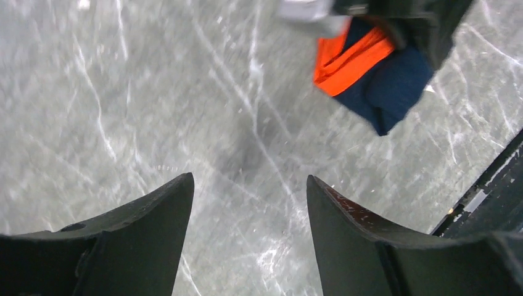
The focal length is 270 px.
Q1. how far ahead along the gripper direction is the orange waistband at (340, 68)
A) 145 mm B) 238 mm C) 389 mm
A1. A

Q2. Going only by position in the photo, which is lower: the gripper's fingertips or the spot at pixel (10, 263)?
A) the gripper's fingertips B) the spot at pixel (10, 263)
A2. B

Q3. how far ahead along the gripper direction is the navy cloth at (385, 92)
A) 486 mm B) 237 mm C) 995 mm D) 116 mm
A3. D

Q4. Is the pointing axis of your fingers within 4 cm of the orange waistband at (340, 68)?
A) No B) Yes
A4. A

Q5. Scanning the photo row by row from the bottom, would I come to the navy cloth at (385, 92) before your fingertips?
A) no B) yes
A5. A

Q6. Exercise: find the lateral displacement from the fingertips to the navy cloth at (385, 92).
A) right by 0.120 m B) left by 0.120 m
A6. A

